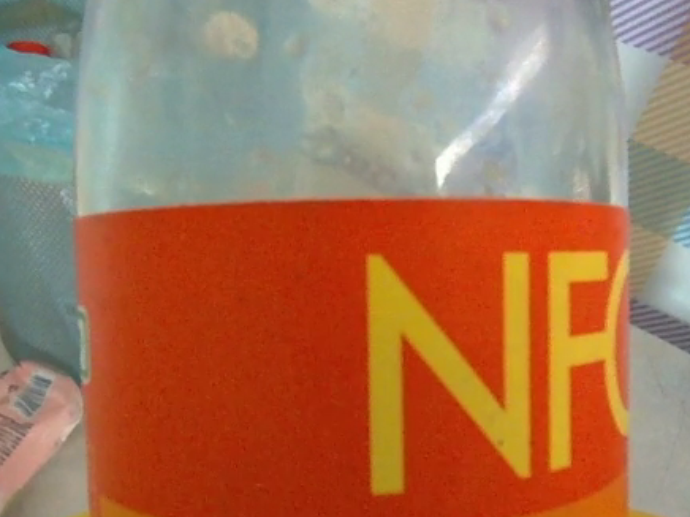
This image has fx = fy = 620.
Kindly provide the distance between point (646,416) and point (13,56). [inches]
About 22.3 in.
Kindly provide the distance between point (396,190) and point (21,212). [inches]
About 14.3 in.
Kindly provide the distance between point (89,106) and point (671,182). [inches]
About 27.9 in.
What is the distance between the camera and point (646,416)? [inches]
About 22.2 in.
